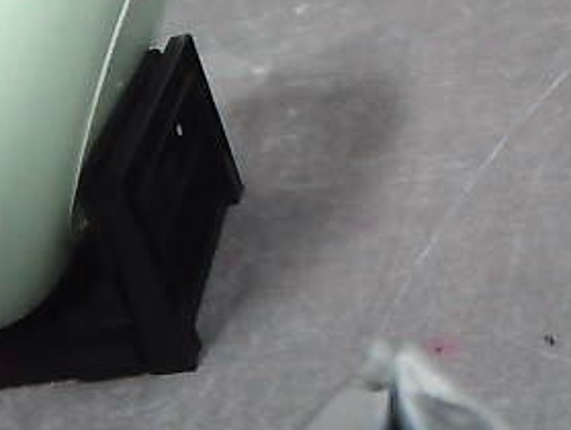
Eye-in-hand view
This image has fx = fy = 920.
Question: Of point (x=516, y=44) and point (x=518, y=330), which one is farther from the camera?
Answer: point (x=516, y=44)

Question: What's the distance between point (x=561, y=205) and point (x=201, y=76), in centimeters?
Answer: 16.0 centimetres

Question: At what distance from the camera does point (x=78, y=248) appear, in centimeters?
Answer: 32.1 centimetres

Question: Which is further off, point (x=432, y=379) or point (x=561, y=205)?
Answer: point (x=561, y=205)

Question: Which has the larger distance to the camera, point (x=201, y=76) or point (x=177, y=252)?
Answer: point (x=201, y=76)

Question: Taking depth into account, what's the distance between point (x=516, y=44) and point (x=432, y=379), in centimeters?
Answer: 24.3 centimetres

